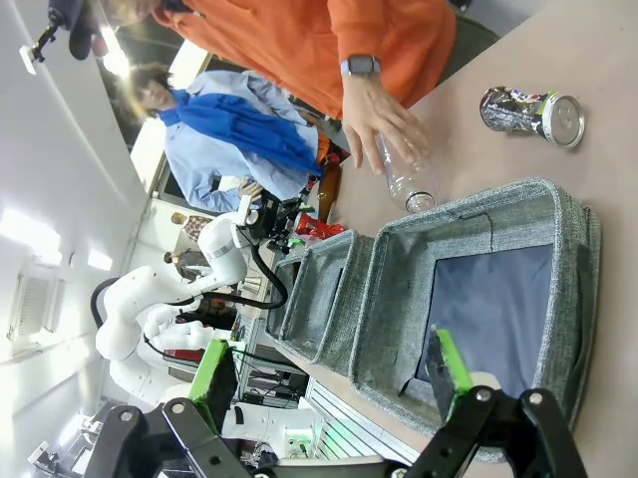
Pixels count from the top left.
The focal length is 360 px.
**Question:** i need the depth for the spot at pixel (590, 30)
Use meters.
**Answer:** 0.276 m

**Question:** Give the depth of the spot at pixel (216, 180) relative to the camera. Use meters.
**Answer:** 1.458 m

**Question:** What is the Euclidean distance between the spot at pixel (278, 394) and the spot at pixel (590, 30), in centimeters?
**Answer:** 265.5 cm

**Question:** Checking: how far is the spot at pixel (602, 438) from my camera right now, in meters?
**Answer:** 0.194 m

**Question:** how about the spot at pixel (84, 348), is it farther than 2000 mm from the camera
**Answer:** yes

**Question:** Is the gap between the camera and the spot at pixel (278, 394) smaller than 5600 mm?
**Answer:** yes

